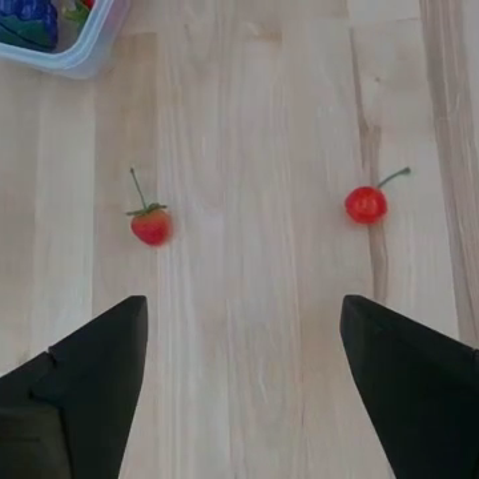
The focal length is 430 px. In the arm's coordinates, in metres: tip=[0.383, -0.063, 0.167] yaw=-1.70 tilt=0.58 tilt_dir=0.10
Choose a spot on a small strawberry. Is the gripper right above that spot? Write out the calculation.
Small strawberry: pixel (152, 225)
Going straight down, the gripper lands at: (266, 330)
Error right in the picture ≈ -0.074 m
Error up in the picture ≈ 0.069 m
Picture right, in the arm's axes = (cos(yaw), sin(yaw)) = (cos(-1.70), sin(-1.70)) = (-0.129, -0.992)
Picture up, in the arm's axes = (-sin(yaw), cos(yaw)) = (0.992, -0.129)
Move = error right · picture right + error up · picture up = -0.074 · (-0.129, -0.992) + 0.069 · (0.992, -0.129) = (0.078, 0.065) m
Goal = tip + move = (0.383, -0.063) + (0.078, 0.065) = (0.461, 0.002) m
Length of the move = √(0.078² + 0.065²) = 0.102 m
Lined up (within 0.02 m)? 0.102 ≥ 0.02, so no
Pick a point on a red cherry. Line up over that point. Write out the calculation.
Red cherry: pixel (366, 205)
Going straight down, the gripper lands at: (266, 330)
Error right in the picture ≈ 0.063 m
Error up in the picture ≈ 0.074 m
Picture right, in the arm's axes = (cos(yaw), sin(yaw)) = (cos(-1.70), sin(-1.70)) = (-0.129, -0.992)
Picture up, in the arm's axes = (-sin(yaw), cos(yaw)) = (0.992, -0.129)
Move = error right · picture right + error up · picture up = 0.063 · (-0.129, -0.992) + 0.074 · (0.992, -0.129) = (0.065, -0.072) m
Goal = tip + move = (0.383, -0.063) + (0.065, -0.072) = (0.448, -0.135) m
Length of the move = √(0.065² + (-0.072)²) = 0.097 m
Lined up to begin with (within 0.02 m)? 0.097 ≥ 0.02, so no
